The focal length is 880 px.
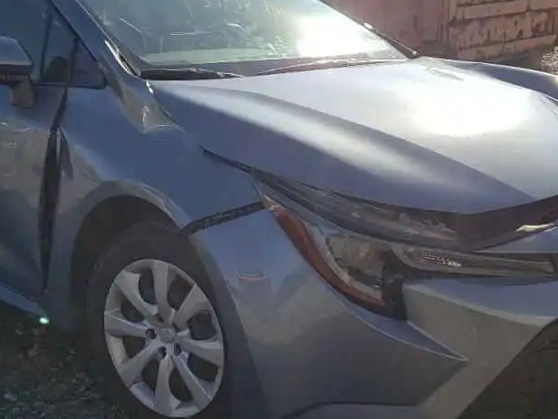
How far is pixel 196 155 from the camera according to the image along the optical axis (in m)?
2.64

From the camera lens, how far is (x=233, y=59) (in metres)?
3.27

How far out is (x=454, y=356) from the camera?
2264 millimetres

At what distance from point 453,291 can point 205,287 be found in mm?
719

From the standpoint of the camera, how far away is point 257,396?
8.30ft

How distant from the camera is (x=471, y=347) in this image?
7.41 ft

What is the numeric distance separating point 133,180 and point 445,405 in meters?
1.14

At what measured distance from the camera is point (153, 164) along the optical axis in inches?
107

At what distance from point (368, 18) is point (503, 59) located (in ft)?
7.49

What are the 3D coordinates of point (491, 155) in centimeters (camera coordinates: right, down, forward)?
(61, -16, 258)

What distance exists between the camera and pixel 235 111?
2.71 m

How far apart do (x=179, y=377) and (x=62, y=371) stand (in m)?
0.82

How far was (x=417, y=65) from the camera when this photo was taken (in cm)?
365

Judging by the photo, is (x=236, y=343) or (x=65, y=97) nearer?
(x=236, y=343)

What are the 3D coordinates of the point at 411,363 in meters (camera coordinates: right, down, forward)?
(0.33, 0.39, 2.29)

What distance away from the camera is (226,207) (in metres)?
2.53

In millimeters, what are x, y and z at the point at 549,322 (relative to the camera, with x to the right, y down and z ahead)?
(678, 282, 2286)

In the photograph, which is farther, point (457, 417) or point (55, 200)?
point (55, 200)

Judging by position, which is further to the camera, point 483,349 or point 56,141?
point 56,141

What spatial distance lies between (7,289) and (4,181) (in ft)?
1.37

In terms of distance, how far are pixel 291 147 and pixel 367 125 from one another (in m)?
0.28
